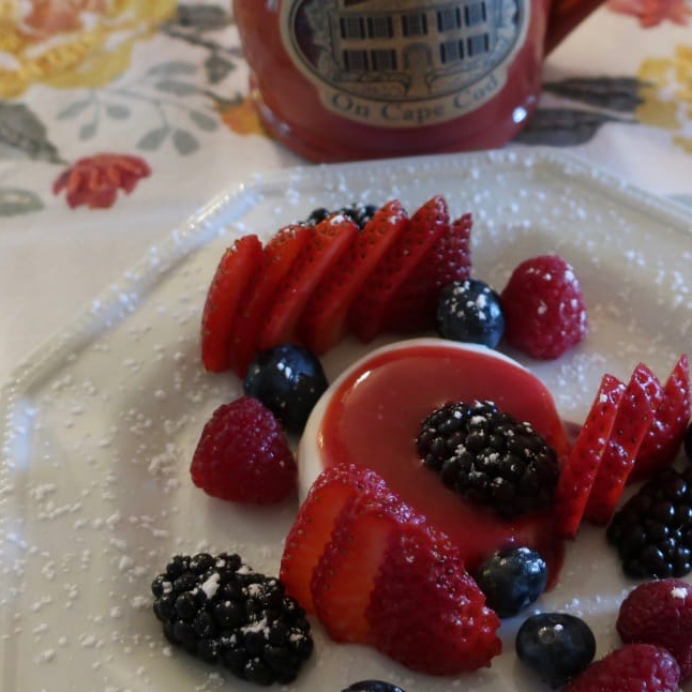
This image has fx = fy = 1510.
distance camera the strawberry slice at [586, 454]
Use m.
0.296 m
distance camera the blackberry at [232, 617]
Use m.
0.283 m
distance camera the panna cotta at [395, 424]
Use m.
0.316 m
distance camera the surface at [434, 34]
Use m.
0.335 m
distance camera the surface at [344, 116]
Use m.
0.355 m
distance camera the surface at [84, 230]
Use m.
0.374 m
